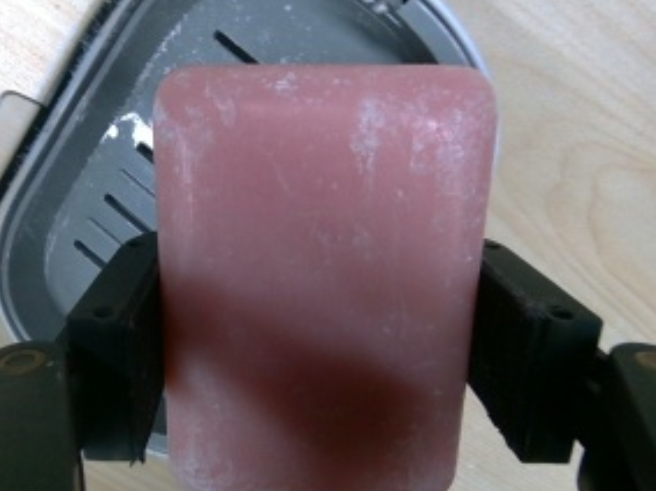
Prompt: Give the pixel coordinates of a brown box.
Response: not in this picture

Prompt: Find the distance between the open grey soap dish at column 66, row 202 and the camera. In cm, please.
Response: 12

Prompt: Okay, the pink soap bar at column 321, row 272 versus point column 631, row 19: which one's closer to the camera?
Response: pink soap bar at column 321, row 272

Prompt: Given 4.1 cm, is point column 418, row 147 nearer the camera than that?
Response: no

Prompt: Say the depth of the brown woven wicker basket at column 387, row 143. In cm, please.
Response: not found

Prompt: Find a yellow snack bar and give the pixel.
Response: not in frame

